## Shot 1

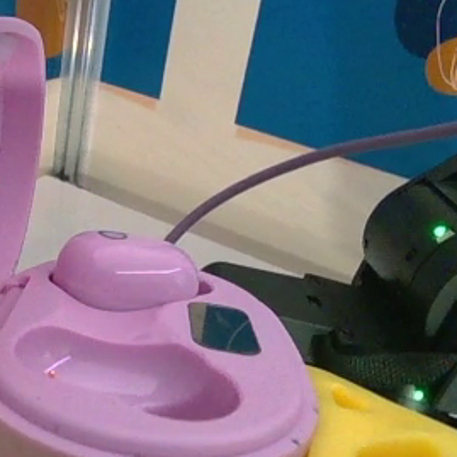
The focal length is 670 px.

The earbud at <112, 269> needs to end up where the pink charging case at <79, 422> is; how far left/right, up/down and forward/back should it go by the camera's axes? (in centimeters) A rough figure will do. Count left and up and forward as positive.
[0, -1, -3]
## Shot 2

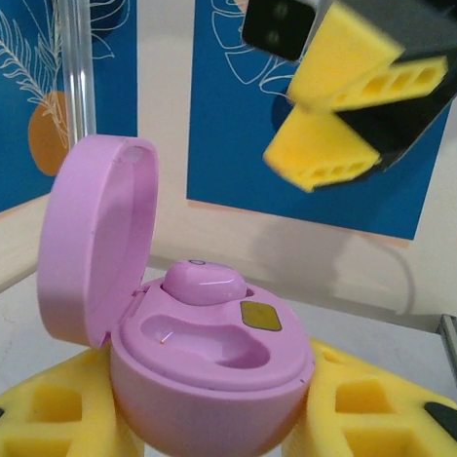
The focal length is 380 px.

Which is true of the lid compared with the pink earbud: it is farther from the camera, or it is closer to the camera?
closer
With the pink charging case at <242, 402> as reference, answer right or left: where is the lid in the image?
left
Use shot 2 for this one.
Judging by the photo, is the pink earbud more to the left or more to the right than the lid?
right
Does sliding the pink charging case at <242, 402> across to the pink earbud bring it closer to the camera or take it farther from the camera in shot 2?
farther
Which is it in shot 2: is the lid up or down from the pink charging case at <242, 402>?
up
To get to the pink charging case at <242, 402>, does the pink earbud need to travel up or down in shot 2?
down
